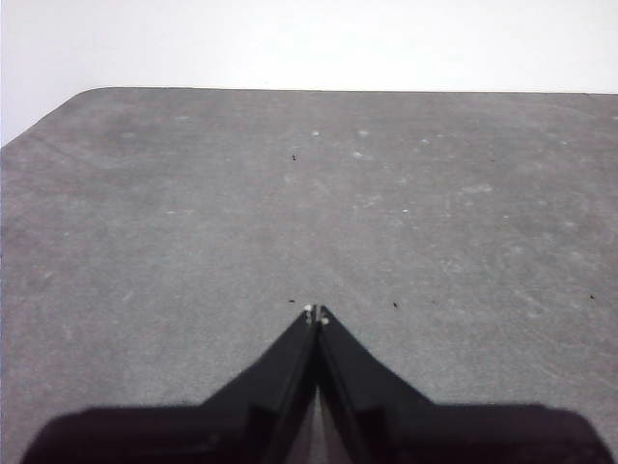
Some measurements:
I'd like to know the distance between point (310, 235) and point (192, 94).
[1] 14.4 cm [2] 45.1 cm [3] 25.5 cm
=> [2]
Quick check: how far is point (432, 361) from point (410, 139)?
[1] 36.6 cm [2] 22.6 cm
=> [1]
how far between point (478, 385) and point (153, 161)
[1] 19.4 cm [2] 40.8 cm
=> [2]
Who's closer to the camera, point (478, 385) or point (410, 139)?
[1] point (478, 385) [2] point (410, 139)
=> [1]
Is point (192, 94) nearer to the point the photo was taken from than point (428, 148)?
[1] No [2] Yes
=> [1]
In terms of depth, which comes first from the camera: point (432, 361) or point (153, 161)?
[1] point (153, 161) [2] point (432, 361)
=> [2]
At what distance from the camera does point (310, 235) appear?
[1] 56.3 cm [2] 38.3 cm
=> [2]
